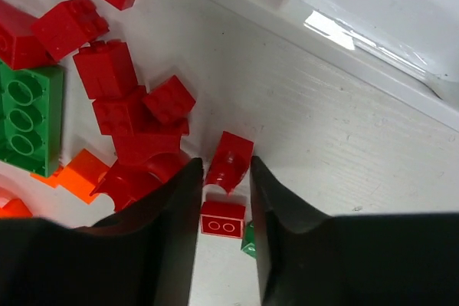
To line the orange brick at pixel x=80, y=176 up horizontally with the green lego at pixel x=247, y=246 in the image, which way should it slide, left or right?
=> Right
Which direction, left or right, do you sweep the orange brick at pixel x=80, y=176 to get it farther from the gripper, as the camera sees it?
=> Left
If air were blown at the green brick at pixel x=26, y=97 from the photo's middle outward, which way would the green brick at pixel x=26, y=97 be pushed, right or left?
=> Left
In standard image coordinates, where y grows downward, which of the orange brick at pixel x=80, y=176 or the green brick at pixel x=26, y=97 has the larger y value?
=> The orange brick
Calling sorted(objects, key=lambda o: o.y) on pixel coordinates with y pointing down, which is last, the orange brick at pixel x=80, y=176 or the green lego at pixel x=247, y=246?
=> The green lego
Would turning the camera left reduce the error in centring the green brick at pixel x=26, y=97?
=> Yes
